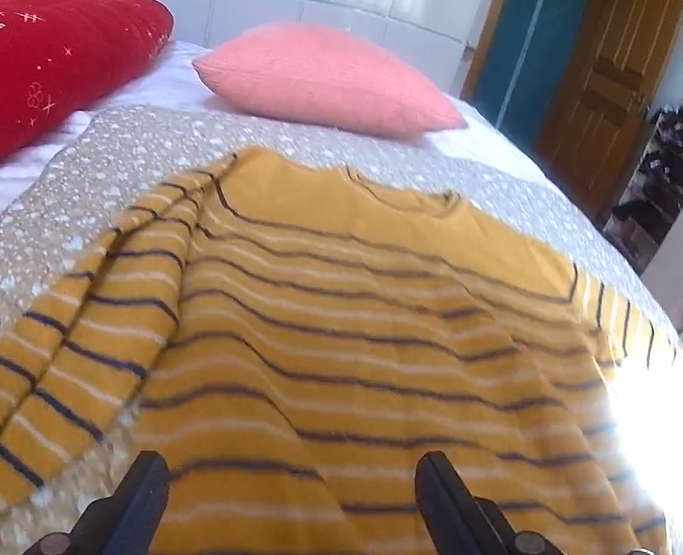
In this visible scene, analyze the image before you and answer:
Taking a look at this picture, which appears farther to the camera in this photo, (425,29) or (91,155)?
(425,29)

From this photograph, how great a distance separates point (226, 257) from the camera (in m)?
0.313

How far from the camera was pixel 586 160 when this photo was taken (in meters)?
2.511

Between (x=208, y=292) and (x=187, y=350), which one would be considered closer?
(x=187, y=350)

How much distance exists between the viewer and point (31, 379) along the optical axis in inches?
6.93

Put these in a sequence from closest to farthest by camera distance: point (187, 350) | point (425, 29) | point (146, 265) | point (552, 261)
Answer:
point (187, 350)
point (146, 265)
point (552, 261)
point (425, 29)

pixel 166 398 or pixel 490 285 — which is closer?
pixel 166 398

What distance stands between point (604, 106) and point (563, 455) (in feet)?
9.766

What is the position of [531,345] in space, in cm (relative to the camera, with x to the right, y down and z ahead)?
(15.9, 5.1, 32.5)

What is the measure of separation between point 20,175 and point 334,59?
459 mm

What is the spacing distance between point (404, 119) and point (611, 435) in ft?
1.720

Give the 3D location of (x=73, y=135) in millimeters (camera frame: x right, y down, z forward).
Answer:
(-341, -202, 458)

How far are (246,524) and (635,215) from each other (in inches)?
100.93

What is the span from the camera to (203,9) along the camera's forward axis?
172.6 cm

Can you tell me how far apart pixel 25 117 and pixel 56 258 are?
251 mm

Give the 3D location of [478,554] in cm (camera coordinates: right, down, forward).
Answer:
(2.9, 5.2, 6.7)

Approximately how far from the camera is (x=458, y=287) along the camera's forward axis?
359mm

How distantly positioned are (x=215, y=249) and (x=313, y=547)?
23.1 cm

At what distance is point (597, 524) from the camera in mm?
193

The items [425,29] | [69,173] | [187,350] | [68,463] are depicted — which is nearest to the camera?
[68,463]

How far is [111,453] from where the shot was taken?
0.175m

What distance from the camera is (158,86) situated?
74.4 centimetres

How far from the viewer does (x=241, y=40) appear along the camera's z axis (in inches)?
22.39
